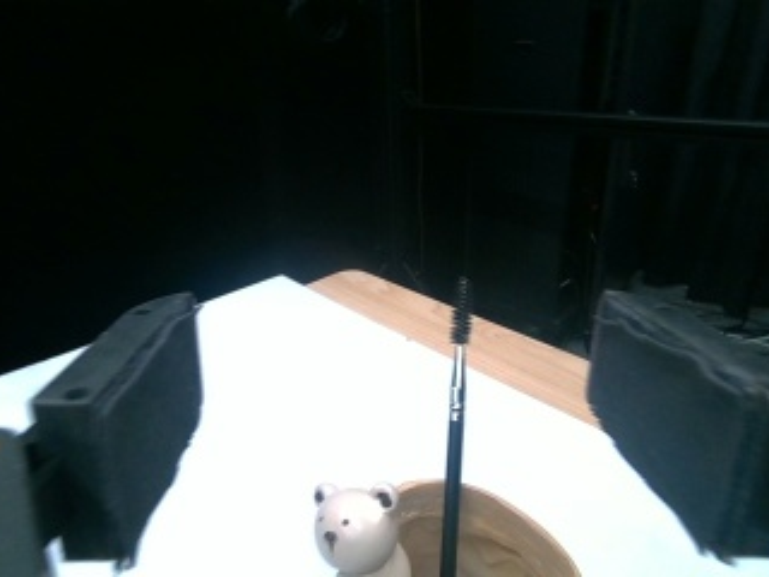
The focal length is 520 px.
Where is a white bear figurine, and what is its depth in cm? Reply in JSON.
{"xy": [356, 525], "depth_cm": 16.0}
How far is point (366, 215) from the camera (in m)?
1.335
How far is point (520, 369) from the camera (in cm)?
43.1
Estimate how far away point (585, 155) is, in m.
1.348
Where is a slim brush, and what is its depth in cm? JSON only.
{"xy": [455, 506], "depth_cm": 18.2}
